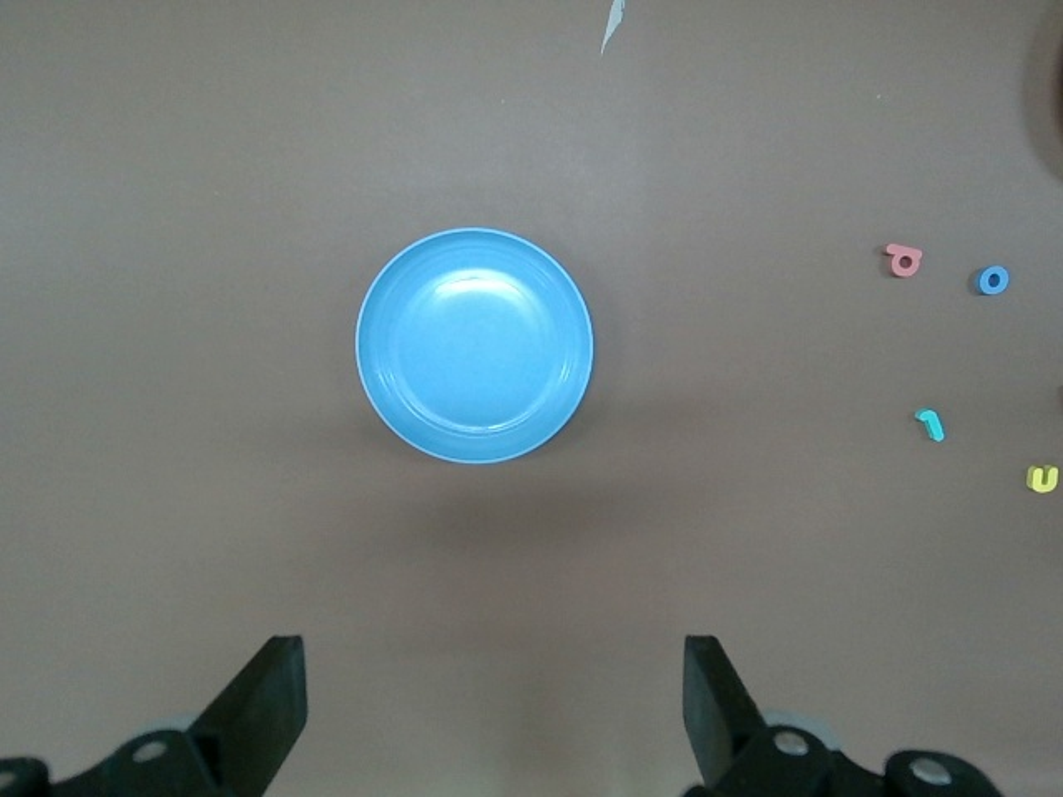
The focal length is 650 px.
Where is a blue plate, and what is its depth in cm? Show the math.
Location: (474, 341)
Edge pixels: (356, 345), (592, 345)
Apparent size = 592 − 356 = 236 px
Real size ≈ 19.7 cm
Depth = focal length × real size ÷ apparent size = 650 × 19.7 ÷ 236 = 54.3 cm
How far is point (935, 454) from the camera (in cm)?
58.9
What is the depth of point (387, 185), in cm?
53.6
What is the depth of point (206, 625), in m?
0.607
